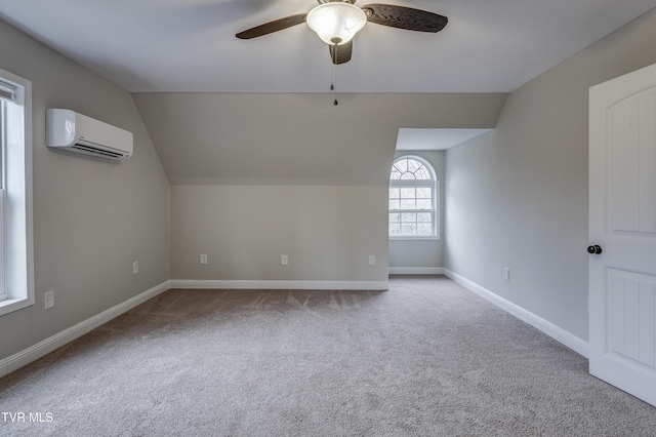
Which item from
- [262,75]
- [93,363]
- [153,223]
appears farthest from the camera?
[153,223]

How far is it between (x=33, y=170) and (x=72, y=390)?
154 centimetres

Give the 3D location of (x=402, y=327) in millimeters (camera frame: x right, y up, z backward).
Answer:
(698, -1025, -2906)

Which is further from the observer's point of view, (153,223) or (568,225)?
(153,223)

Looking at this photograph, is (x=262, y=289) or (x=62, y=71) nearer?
(x=62, y=71)

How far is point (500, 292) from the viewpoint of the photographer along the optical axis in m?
3.51

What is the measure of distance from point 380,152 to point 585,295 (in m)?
2.44

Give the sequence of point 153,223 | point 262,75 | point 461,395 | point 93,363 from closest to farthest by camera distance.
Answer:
point 461,395 → point 93,363 → point 262,75 → point 153,223

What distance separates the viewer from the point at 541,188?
2.83 metres

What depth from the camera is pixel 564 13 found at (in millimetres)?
1931

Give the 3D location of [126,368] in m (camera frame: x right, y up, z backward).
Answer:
(-1.41, -1.05, -2.16)

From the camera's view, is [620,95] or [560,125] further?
[560,125]

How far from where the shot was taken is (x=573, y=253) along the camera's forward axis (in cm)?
251

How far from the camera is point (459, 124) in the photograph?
3.59 metres

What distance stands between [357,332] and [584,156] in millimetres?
2318

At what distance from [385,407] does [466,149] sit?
12.1 ft

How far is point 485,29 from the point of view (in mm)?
2092

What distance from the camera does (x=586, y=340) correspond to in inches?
93.3

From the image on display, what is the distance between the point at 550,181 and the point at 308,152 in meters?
2.54

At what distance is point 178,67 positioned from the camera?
8.87 ft

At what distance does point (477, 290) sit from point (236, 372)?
10.5ft

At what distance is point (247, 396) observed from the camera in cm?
185

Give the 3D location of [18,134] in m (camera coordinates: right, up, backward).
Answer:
(-2.16, 0.58, -2.16)
